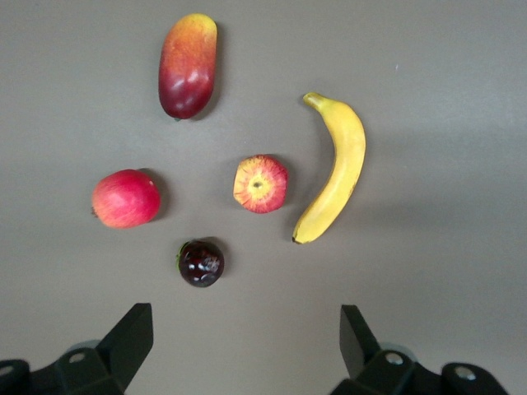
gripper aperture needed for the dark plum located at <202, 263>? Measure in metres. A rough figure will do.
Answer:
0.06 m
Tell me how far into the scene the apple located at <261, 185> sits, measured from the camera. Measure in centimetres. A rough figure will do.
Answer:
37 cm
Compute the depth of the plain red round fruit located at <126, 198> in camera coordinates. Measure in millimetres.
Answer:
378 mm
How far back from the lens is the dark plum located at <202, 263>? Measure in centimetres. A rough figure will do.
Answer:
40 cm
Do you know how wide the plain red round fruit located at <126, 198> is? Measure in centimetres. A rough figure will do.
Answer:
8 cm
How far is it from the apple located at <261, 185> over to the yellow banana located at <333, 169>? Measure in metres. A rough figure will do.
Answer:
0.09 m
